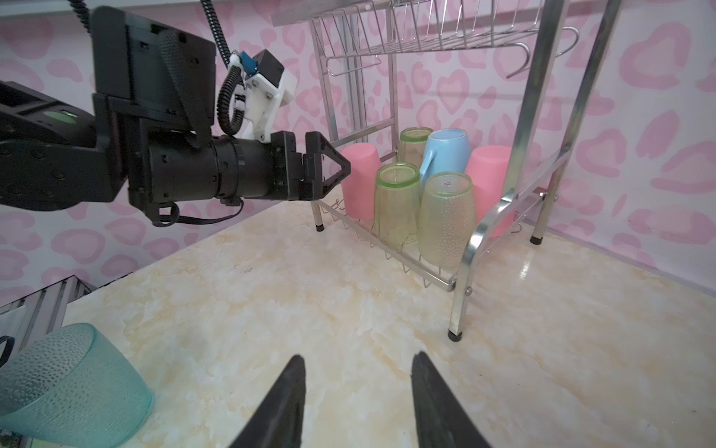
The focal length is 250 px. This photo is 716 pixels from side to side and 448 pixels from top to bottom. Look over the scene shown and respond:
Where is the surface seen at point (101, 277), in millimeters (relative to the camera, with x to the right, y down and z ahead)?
(-540, 103, 530)

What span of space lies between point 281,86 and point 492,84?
1.240ft

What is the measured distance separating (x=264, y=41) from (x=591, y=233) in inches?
28.45

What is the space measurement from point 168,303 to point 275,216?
0.25 meters

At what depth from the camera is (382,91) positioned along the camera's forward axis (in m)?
0.65

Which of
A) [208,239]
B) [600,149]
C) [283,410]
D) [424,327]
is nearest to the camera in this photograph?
[283,410]

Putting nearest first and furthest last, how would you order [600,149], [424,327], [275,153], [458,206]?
[275,153], [458,206], [424,327], [600,149]

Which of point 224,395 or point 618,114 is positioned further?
point 618,114

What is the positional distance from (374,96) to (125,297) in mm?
683

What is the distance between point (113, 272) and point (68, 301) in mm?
97

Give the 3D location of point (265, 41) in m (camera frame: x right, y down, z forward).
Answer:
(-0.200, -0.380, 0.552)

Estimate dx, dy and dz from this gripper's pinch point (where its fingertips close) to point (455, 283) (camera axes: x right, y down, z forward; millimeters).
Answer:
(109, 8, 177)

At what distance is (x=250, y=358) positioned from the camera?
32.3 cm

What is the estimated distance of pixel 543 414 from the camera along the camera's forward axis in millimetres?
242

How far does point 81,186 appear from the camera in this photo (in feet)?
0.56

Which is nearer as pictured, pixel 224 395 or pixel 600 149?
pixel 224 395

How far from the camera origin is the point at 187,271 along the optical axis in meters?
0.47

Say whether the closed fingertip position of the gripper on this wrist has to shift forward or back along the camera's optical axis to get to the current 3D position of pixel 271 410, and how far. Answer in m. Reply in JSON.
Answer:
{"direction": "back", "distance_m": 0.027}

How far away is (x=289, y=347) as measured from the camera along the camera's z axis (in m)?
0.33

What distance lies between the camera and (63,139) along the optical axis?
0.16 m

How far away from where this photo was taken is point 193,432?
0.27 meters

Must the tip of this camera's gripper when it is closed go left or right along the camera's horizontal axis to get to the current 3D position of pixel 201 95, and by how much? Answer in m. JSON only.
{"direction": "left", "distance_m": 0.115}

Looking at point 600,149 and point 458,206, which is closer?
point 458,206

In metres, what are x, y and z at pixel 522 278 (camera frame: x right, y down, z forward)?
(0.243, 0.072, 0.364)

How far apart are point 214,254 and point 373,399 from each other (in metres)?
0.40

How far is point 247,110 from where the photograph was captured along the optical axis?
0.857 feet

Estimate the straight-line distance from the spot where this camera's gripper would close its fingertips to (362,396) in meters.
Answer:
0.22
